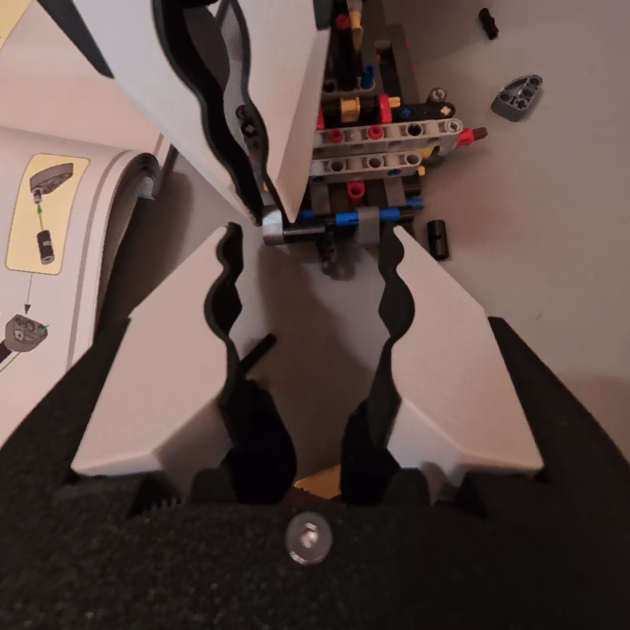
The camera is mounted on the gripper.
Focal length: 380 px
* **nearer item, the spot at pixel column 111, row 199 vs the spot at pixel column 429, row 538:** The spot at pixel column 429, row 538
* **est. distance the spot at pixel column 145, row 448 to the spot at pixel column 111, row 199:** 0.105 m
* **dist the spot at pixel column 429, row 538 to the spot at pixel column 104, row 235:** 0.135 m
* **distant one of the spot at pixel column 233, row 464, the spot at pixel column 145, row 448:** The spot at pixel column 233, row 464
* **z offset the spot at pixel column 563, row 282 from the spot at pixel column 104, row 235:** 0.027 m
* **the spot at pixel column 512, row 278 distance from lens:** 0.162 m
